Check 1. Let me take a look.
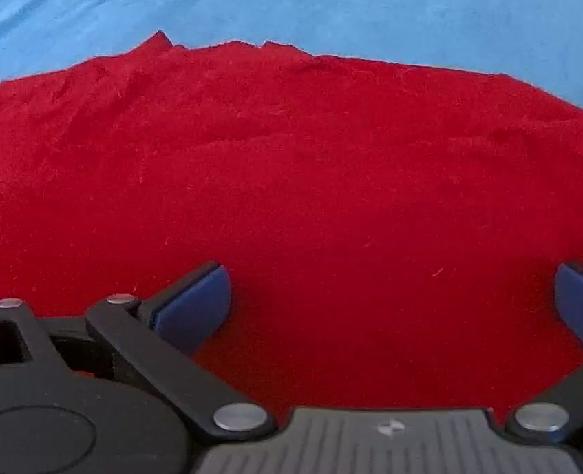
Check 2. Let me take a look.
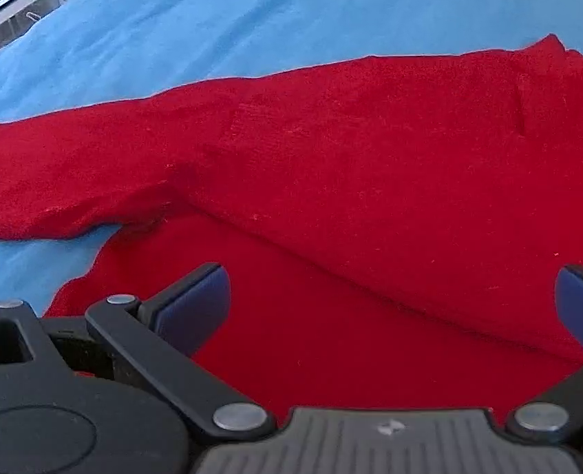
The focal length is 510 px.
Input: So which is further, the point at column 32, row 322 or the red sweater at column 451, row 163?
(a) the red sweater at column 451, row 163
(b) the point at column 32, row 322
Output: (a) the red sweater at column 451, row 163
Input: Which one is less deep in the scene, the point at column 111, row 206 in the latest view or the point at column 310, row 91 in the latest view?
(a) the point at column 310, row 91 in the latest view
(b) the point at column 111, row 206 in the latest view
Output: (b) the point at column 111, row 206 in the latest view
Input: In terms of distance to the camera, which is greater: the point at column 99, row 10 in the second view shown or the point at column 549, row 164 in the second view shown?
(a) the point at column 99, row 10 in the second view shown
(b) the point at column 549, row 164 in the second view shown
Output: (a) the point at column 99, row 10 in the second view shown
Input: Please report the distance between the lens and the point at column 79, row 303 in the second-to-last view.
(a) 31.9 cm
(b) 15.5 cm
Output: (b) 15.5 cm
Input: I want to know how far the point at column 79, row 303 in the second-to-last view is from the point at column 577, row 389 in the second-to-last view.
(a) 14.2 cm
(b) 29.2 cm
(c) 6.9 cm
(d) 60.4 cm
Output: (a) 14.2 cm
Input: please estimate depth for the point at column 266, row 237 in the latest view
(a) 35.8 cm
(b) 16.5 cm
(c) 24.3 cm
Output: (c) 24.3 cm
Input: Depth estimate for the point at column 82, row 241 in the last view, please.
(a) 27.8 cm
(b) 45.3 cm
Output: (a) 27.8 cm
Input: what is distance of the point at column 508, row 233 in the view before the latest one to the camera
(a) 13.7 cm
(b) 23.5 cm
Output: (a) 13.7 cm
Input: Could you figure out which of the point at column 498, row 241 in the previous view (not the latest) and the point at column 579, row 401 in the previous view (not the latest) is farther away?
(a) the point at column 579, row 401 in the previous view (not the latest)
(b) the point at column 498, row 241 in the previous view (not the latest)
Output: (b) the point at column 498, row 241 in the previous view (not the latest)
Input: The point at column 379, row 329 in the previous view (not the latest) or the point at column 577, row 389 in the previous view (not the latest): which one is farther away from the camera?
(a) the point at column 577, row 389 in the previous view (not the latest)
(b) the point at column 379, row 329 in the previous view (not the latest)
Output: (b) the point at column 379, row 329 in the previous view (not the latest)
